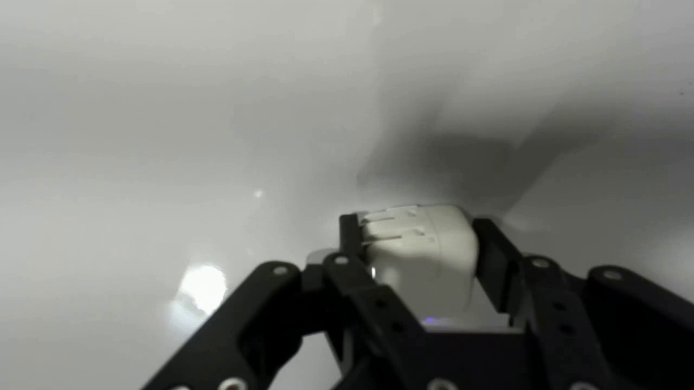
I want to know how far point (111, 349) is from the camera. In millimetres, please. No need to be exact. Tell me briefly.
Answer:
The depth of point (111, 349) is 234 mm.
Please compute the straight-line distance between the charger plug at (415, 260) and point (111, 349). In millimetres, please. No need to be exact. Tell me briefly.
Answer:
A string stretched from the charger plug at (415, 260) to point (111, 349) would measure 196 mm.
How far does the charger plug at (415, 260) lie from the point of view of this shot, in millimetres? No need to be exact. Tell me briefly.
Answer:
From the lens, the charger plug at (415, 260) is about 150 mm away.
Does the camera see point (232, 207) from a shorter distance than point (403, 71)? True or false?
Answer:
false
